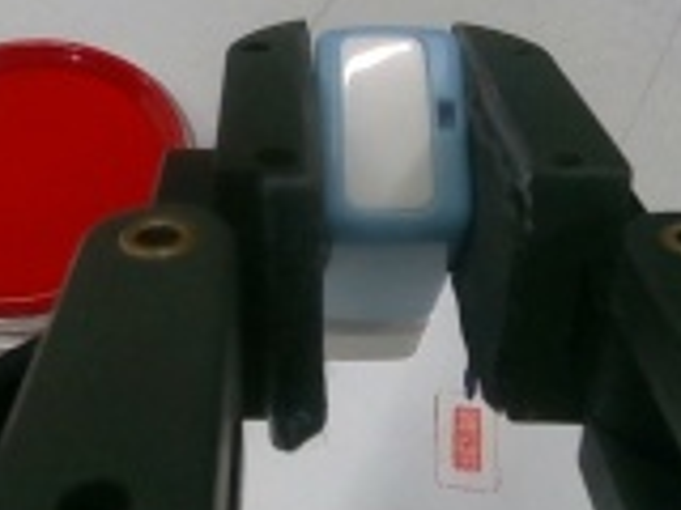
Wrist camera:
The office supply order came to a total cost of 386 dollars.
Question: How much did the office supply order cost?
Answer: The office supply order cost 386 dollars.

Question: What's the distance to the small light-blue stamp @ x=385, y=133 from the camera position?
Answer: 0.101 meters

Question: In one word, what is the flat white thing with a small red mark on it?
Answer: Paper

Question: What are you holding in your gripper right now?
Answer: a blue-and-white stamp

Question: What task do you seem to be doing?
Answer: stamping a sheet of paper

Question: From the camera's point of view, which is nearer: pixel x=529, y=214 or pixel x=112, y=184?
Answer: pixel x=529, y=214

